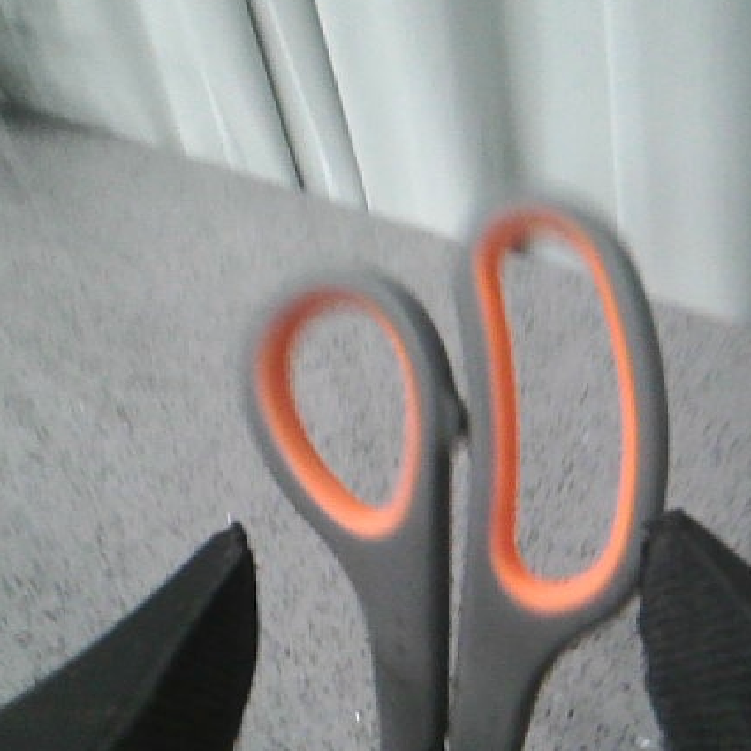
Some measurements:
Q1. From this vantage point, how far off is the scissors?
A. 57 mm B. 155 mm C. 94 mm D. 34 mm
A1. B

Q2. am I lined up on the scissors to within 21 mm
A. No B. Yes
A2. A

